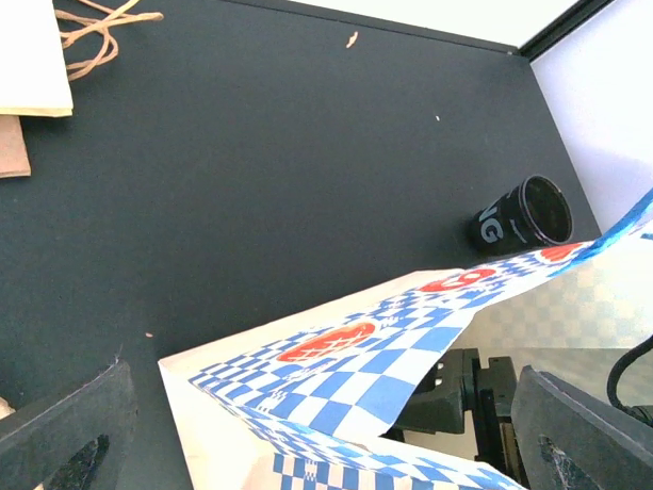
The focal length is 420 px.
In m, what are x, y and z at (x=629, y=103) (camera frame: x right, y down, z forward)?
(0.519, -0.242, 0.714)

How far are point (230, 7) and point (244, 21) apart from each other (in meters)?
0.022

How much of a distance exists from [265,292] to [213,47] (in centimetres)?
27.5

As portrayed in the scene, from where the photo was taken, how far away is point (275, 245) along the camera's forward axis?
0.414 m

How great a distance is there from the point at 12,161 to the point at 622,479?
1.298 ft

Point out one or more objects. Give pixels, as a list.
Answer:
- bag [354,356]

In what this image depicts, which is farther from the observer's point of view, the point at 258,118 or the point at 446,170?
the point at 446,170

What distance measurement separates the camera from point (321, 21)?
54.8 cm

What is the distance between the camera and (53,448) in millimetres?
68

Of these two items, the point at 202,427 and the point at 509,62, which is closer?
the point at 202,427

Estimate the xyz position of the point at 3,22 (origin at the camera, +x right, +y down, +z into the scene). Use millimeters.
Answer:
(-257, -176, 328)

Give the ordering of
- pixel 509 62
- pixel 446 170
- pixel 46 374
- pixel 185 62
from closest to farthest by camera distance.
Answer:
1. pixel 46 374
2. pixel 185 62
3. pixel 446 170
4. pixel 509 62

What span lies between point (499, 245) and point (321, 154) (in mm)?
247

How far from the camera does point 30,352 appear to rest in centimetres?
29.4

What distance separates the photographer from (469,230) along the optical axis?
21.73 inches

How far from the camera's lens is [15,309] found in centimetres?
29.8

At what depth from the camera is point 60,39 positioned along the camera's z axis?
0.350 metres

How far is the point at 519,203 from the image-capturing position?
47.4 centimetres
